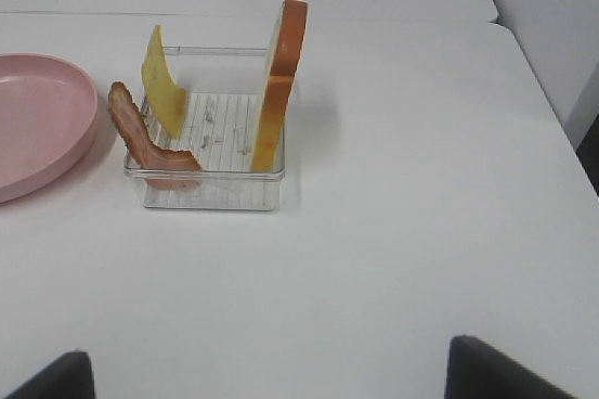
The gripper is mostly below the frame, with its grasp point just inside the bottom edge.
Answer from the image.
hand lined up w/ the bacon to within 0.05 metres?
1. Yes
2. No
2
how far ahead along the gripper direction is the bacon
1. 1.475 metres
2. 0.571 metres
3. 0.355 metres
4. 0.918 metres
3
